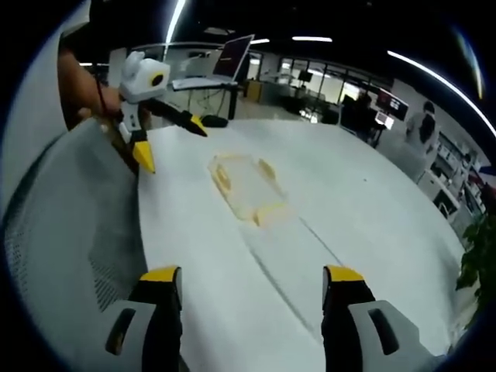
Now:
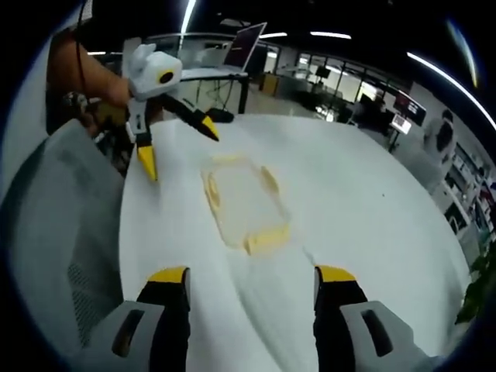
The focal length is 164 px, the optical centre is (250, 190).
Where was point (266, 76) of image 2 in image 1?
[250, 83]
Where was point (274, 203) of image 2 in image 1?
[272, 187]
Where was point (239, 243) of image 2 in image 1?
[249, 217]
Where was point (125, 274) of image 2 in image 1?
[149, 253]
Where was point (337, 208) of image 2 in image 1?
[325, 190]
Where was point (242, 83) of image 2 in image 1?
[232, 91]
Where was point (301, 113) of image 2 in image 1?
[286, 117]
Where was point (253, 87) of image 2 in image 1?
[239, 94]
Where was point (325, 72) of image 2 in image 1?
[307, 76]
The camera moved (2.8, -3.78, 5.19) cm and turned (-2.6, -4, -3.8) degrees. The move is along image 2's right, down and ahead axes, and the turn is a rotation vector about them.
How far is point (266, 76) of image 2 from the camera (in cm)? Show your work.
Match in image 1: (250, 83)
Lens distortion: too large to triangulate
Depth by eye ≈ 368.4 cm
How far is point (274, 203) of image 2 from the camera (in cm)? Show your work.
Match in image 1: (272, 187)
Lens distortion: small
With the camera's turn undone = (272, 187) rotated by (2.6, 4, 3.8) degrees = (284, 181)
Disparity in y = 181 - 203 = -22 px
Pixels from centre = 181 - 190 = -9 px
Depth = (focal length · move down - pixels from centre · move ahead) / disparity = (164 · (-3.78) - (-9) · 5.19) / (-22) = (-619.92 - (-46.71)) / (-22) = -573.21 / (-22) = 26.1 cm
